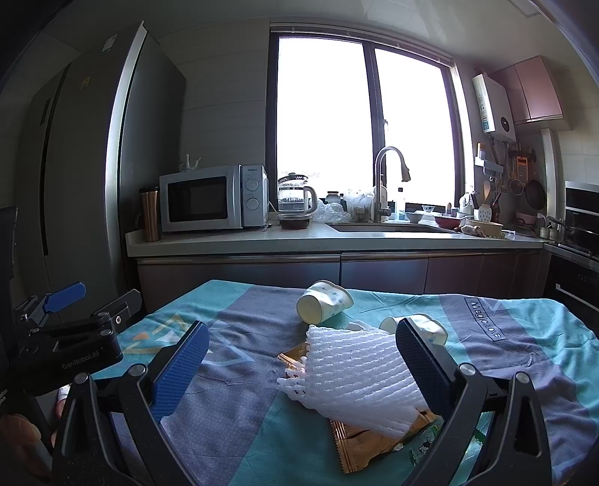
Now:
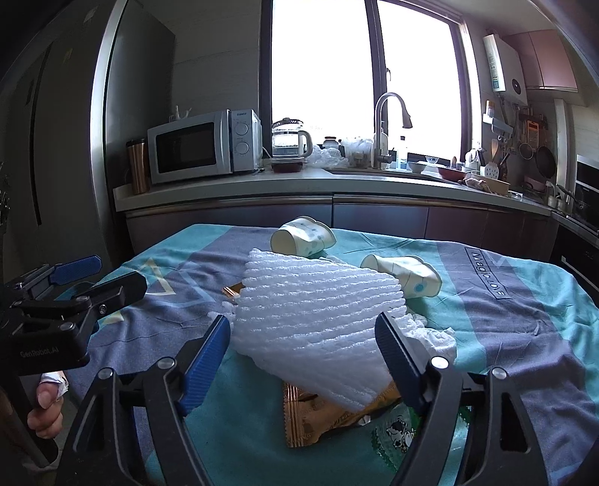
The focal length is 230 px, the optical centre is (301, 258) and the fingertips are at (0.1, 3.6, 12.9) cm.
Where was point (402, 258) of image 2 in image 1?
[413, 317]
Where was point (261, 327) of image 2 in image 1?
[332, 388]
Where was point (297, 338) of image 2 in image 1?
[357, 392]
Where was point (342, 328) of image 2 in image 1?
[384, 382]
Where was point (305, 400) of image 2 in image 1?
[352, 437]
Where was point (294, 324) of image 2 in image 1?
[353, 383]
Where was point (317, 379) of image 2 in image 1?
[369, 419]
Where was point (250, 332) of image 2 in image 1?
[324, 392]
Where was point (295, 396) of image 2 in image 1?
[344, 435]
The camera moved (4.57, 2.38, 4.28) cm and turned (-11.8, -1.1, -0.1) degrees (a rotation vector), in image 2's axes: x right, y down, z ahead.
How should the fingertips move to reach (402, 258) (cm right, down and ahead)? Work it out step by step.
Match in image 1: (413, 317)
Lens distortion: too large to triangulate
Depth by eye: about 27.7 cm
Right of the camera: about 13.0 cm
Down from the camera: about 0.0 cm
From the fingertips = (right, down, depth) - fingertips = (13.0, 0.0, 27.7) - (0.1, 3.6, 12.9) = (12.9, -3.6, 14.8) cm
Would the fingertips close on that exact spot? no
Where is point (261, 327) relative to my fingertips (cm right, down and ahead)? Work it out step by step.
Match in image 1: (332, 388)
Lens distortion: significant, but it mostly cancels in the depth
Without the rotation = (332, 388) rotated by (11.8, 1.1, 0.1) degrees = (333, 332)
Disparity in x = 333 - 261 = 72 px
Pixels from centre = 333 - 301 = 32 px
Depth = (focal length * move right - pixels from centre * move ahead) / disparity = (230 * 4.57 - 32 * 4.28) / 72 = (1051.1 - 136.96) / 72 = 914.14 / 72 = 12.7 cm
Right of the camera: about -2.3 cm
Down from the camera: about 4.0 cm
From the fingertips = (right, down, depth) - fingertips = (-2.3, 4.0, 12.7) - (0.1, 3.6, 12.9) = (-2.4, 0.4, -0.2) cm
Would the fingertips close on that exact spot? maybe
